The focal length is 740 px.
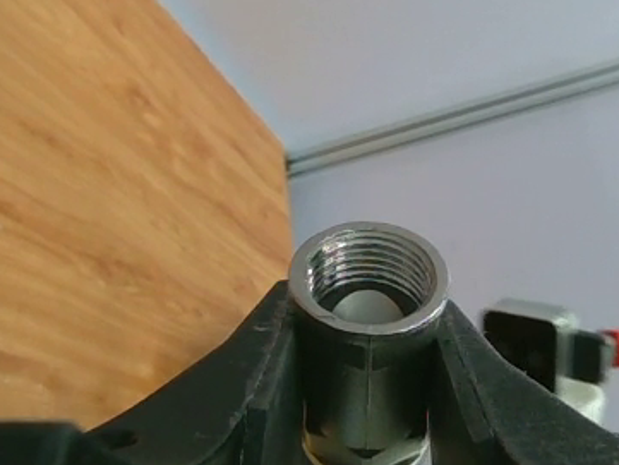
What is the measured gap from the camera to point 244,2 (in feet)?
2.75

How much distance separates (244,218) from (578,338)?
0.58 metres

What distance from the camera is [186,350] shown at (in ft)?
2.21

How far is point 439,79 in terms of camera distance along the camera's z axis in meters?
1.01

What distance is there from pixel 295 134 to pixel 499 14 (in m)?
0.34

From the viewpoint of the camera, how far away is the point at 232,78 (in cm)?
95.3

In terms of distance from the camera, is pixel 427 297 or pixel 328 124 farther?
pixel 328 124

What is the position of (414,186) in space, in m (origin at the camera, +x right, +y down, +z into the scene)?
(0.154, -0.068, 1.070)

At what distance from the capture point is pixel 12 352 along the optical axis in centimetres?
47.6

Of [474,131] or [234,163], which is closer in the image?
[234,163]

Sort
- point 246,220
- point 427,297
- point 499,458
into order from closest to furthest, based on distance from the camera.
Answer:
point 499,458 → point 427,297 → point 246,220

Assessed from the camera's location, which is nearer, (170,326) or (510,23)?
(170,326)

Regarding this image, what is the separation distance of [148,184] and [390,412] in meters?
0.58

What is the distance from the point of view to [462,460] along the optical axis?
8.9 centimetres

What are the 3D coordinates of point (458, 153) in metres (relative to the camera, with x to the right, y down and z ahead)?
(0.219, -0.115, 1.063)

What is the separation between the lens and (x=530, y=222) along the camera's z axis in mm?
987

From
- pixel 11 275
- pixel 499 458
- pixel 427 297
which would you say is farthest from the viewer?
pixel 11 275

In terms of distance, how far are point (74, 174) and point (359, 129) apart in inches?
22.87

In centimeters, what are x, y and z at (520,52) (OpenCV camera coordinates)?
(28.5, -24.3, 97.4)

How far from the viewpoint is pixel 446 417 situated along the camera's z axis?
10.6cm

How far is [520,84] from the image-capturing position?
103.7cm

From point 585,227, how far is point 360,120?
0.35m

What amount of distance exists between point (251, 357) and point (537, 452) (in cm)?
4.6
